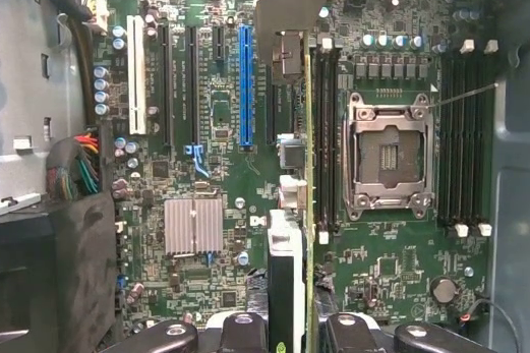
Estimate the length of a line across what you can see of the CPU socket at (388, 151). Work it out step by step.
True span ≈ 8.4 cm
Edges: (388, 105), (388, 209)
Span in the image = 209 - 105 = 104 px
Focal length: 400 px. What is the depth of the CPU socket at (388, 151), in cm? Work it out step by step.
Distance from the camera = focal length × true span / span in the image = 400 × 8.4 / 104 = 32.3 cm
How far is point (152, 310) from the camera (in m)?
0.32
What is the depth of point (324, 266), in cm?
33.0
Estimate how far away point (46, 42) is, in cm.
24.5
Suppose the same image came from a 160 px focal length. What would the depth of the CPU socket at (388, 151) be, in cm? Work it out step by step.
Distance from the camera = focal length × true span / span in the image = 160 × 8.4 / 104 = 12.9 cm
